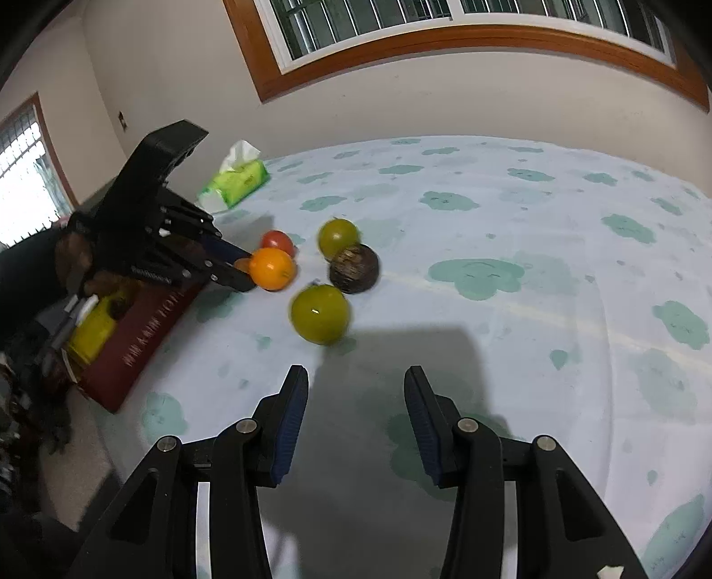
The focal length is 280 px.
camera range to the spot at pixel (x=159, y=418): 155 millimetres.
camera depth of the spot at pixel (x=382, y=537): 81 millimetres.
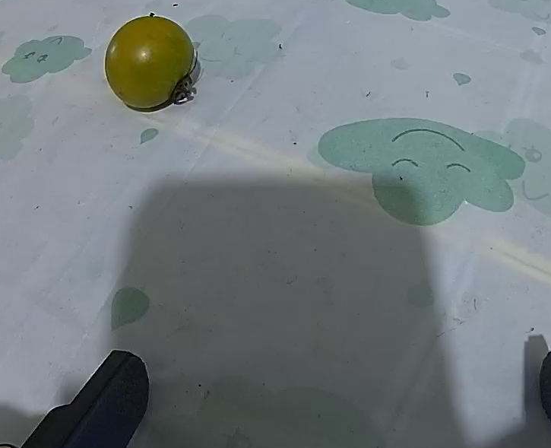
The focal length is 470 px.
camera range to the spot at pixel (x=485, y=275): 121 millimetres.
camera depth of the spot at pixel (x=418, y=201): 139 millimetres.
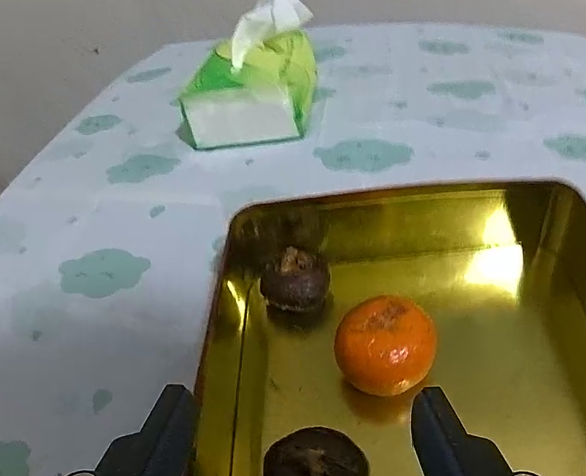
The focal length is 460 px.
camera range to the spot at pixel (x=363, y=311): 183 millimetres.
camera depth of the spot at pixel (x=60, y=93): 1021 millimetres.
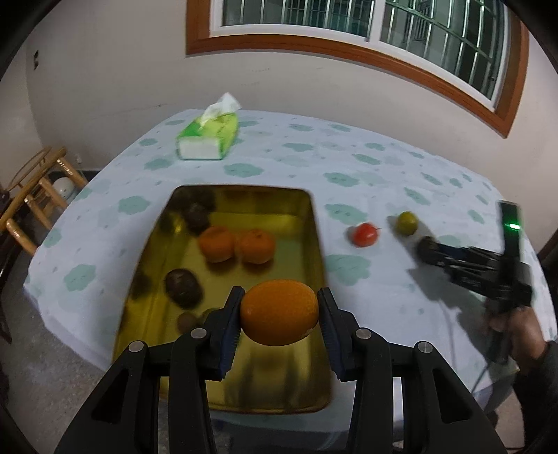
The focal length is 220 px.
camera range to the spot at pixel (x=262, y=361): 174 millimetres.
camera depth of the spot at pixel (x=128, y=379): 44 millimetres.
